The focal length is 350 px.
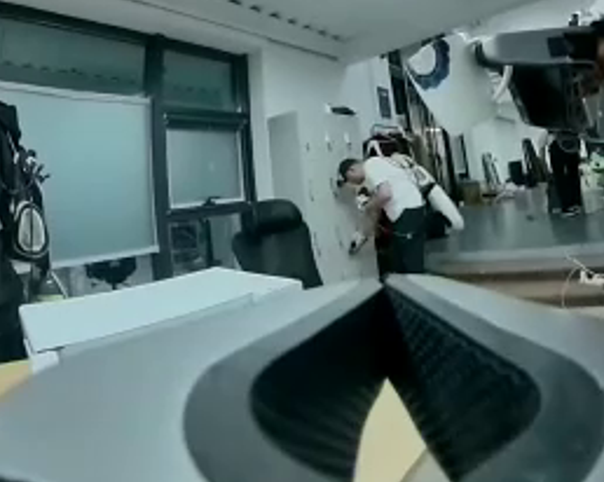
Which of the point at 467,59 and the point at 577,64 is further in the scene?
the point at 467,59

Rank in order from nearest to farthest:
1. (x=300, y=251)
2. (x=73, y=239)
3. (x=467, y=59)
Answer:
1. (x=467, y=59)
2. (x=300, y=251)
3. (x=73, y=239)

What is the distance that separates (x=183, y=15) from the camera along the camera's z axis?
8.581 feet

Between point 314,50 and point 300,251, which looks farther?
point 314,50

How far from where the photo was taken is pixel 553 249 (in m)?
2.384

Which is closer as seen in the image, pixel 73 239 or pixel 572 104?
pixel 572 104

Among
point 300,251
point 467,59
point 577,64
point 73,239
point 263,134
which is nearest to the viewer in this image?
point 577,64

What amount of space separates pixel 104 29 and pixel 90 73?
0.390 meters

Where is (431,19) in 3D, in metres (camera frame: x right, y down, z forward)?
(1.320, -2.260, 2.988)

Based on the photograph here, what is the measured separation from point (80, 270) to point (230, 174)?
1572 millimetres

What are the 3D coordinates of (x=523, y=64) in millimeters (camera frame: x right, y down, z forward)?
(196, -147, 244)

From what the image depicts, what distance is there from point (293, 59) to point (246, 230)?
253.2cm

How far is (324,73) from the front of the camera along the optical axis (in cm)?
387.6

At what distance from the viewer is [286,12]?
327.3cm

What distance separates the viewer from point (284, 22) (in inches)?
132.21

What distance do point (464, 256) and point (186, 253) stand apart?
7.796 ft

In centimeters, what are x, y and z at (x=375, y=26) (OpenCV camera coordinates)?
(77.6, -238.8, 341.1)

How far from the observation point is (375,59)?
3.789 meters

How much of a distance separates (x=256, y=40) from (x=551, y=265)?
11.213ft

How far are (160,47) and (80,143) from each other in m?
1.133

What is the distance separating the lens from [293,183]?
3121 mm

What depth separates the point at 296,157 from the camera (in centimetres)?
303.0

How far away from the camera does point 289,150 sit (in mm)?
3057
